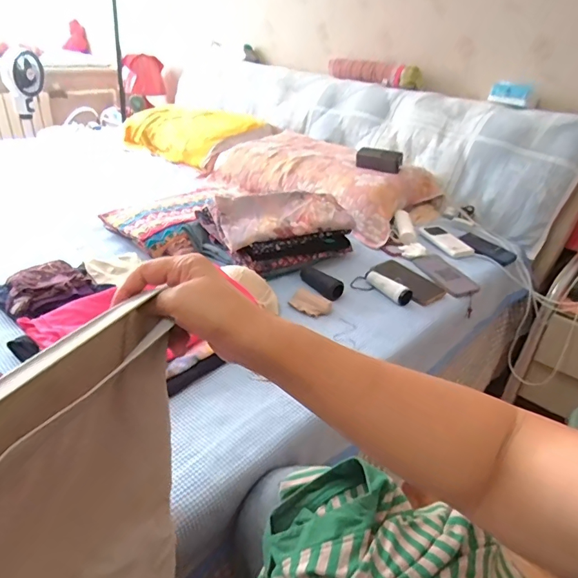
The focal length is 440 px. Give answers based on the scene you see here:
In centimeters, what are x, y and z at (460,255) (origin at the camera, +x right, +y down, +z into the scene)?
(42.6, -8.3, 108.2)

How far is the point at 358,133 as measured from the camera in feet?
5.01

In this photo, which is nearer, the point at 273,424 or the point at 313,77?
the point at 273,424

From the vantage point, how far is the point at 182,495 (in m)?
0.54

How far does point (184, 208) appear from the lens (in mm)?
1097

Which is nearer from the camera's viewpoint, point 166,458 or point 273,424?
point 166,458

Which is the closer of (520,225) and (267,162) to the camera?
(520,225)

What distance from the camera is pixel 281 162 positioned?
1321mm

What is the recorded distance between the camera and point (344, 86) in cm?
148.0

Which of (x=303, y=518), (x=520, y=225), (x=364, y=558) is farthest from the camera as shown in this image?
(x=520, y=225)

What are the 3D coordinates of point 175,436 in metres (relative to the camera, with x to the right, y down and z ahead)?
(-0.144, 0.188, 0.554)

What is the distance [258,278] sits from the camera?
2.737 ft

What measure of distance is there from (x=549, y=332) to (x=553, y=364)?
0.296 feet

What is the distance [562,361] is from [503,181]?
1.664ft

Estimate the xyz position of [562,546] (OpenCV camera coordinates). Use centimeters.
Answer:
(18.1, 17.0, 28.8)

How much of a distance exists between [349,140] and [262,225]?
2.668 ft

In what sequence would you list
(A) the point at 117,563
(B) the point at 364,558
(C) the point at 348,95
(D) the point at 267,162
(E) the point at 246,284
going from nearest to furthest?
(A) the point at 117,563
(B) the point at 364,558
(E) the point at 246,284
(D) the point at 267,162
(C) the point at 348,95

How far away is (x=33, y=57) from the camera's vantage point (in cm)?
205.5

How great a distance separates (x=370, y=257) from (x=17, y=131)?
2.15m

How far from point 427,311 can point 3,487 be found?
0.79m

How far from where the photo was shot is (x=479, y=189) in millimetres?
1243

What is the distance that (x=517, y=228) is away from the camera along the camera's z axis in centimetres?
121.6

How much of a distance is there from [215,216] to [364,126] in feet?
2.63
